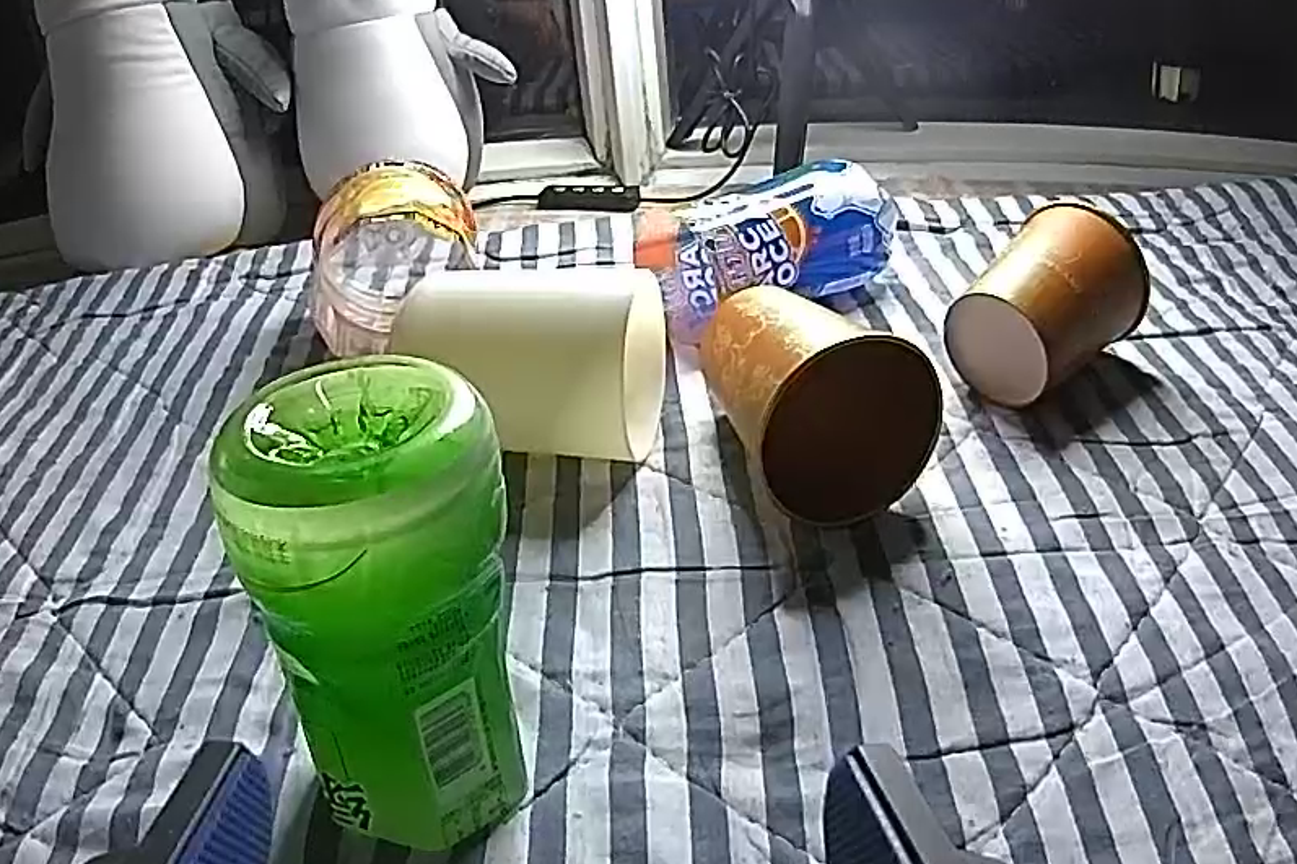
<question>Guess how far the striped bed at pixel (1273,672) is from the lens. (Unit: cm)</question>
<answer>About 26.0 centimetres.</answer>
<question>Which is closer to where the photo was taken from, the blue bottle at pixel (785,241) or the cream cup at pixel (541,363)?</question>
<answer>The cream cup is closer to the camera.</answer>
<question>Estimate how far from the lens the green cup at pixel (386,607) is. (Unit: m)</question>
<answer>It's roughly 0.212 metres from the lens.</answer>
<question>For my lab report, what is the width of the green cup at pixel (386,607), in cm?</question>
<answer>5.6 centimetres</answer>
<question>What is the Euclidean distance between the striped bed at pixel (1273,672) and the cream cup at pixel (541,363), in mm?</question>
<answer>My estimate is 284 millimetres.</answer>
